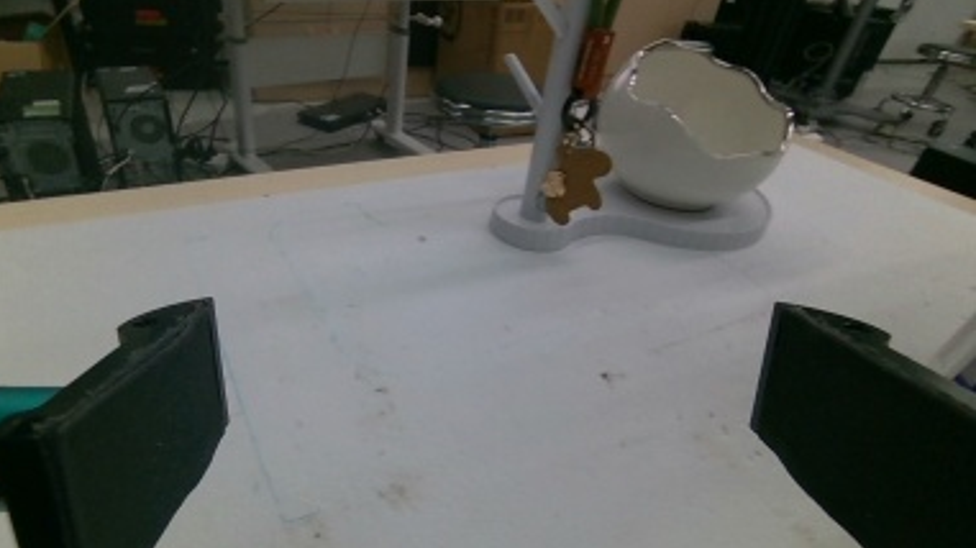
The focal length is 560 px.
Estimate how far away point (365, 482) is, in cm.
22.2
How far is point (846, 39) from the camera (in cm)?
301.2
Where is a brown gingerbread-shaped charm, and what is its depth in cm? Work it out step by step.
Location: (569, 190)
Endpoints: (565, 222), (585, 146)
Size in pixels = sqrt((585 - 565)^2 + (222 - 146)^2) = 79 px
Real size: about 5.3 cm
Distance = focal length * real size / size in pixels = 560 * 5.3 / 79 = 37.6 cm
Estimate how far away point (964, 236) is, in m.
0.472
